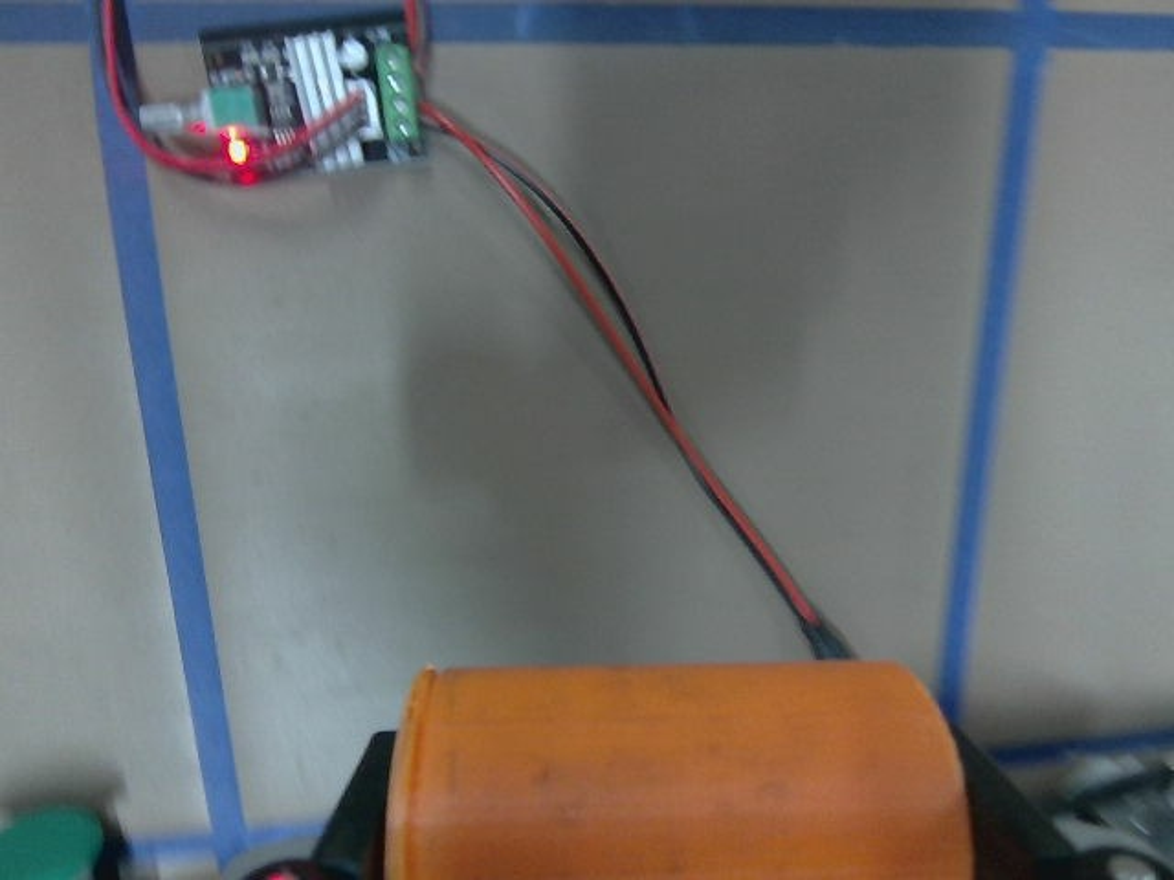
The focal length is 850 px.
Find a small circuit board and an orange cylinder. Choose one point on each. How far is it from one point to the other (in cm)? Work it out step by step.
Small circuit board: at (283, 74), depth ~ 20.7 cm
Orange cylinder: at (804, 769), depth ~ 11.0 cm
Gap in the image plane ~ 16.7 cm
Depth gap = 20.7 - 11.0 = 9.7 cm
Total distance = sqrt(gap in the image plane**2 + depth gap**2) = sqrt(16.7**2 + 9.7**2) = 19.3 cm
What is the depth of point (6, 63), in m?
0.20
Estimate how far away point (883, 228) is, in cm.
24.7
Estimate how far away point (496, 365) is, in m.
0.24
